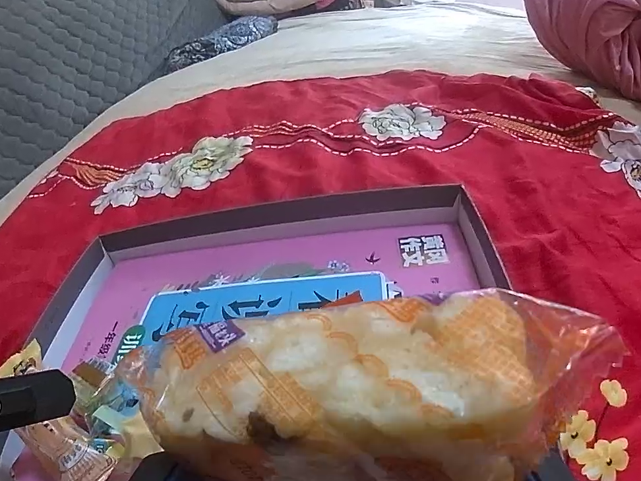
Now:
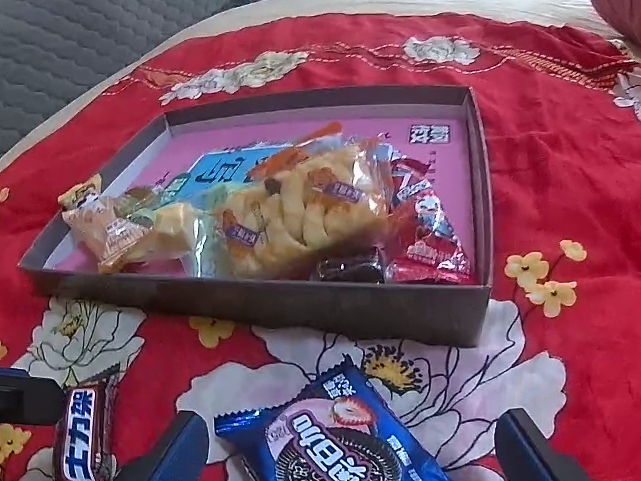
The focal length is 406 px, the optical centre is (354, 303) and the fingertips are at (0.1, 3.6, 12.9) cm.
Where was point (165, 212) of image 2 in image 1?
[134, 427]
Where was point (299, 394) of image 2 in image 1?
out of view
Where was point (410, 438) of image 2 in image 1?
out of view
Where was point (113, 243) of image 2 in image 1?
out of view
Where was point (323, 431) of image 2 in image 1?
out of view
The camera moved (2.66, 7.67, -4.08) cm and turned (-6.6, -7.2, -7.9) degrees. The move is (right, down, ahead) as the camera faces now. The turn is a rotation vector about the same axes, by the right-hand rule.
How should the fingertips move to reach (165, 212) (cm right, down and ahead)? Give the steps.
Same point in image 1: (134, 427)
Lens distortion: too large to triangulate
Depth by eye ≈ 21.4 cm
Right of the camera ≈ -11.0 cm
Down from the camera ≈ -5.3 cm
From the fingertips = (right, down, depth) - fingertips = (-11.0, -5.3, 21.4) - (0.1, 3.6, 12.9) = (-11.1, -8.9, 8.5) cm
Between the fingers? no
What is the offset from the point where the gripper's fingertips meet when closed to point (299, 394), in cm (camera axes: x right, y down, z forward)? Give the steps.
Same point in image 1: out of view, so can't triangulate
Depth by eye ≈ 15.9 cm
Right of the camera = (x - centre x) × depth / focal length = (299 - 354) × 15.9 / 406 = -2.2 cm
Down from the camera = (y - centre y) × depth / focal length = (394 - 303) × 15.9 / 406 = 3.6 cm
From the fingertips = (right, down, depth) - fingertips = (-2.2, 3.6, 15.9) - (0.1, 3.6, 12.9) = (-2.3, 0.0, 3.0) cm
Between the fingers? no
